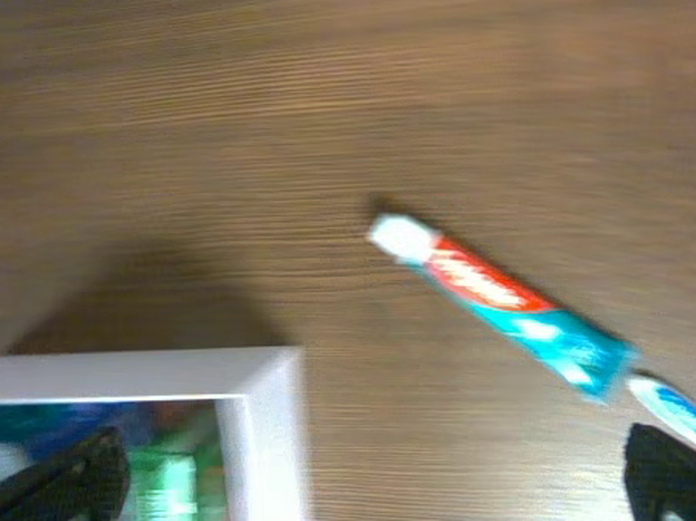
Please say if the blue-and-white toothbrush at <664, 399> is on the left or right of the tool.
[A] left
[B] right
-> B
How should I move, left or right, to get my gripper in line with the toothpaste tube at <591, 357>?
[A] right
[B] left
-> A
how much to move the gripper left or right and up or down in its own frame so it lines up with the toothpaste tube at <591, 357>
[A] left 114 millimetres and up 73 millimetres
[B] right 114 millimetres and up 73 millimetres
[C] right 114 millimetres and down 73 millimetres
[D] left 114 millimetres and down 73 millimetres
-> C
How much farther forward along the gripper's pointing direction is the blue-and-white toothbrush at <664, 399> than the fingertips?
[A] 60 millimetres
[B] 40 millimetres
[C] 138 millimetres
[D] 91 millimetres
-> C
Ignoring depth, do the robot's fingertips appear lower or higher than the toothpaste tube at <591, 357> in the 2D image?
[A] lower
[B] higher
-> A
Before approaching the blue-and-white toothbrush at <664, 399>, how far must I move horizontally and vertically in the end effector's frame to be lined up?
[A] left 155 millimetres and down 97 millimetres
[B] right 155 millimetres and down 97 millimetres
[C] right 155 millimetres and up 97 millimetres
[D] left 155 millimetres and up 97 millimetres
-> B
